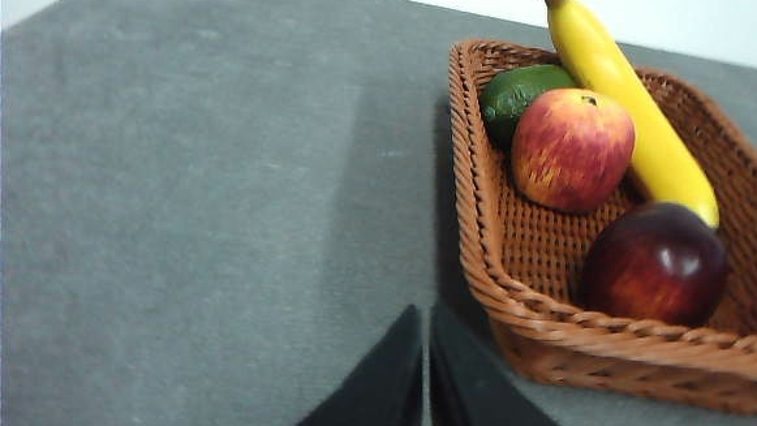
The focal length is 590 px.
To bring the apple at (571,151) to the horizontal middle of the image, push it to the left.
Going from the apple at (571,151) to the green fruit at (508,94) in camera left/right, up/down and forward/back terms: 0.03m to the left, 0.04m up and 0.06m forward.
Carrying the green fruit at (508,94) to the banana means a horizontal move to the right in the frame.
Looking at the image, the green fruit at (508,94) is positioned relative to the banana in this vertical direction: up.
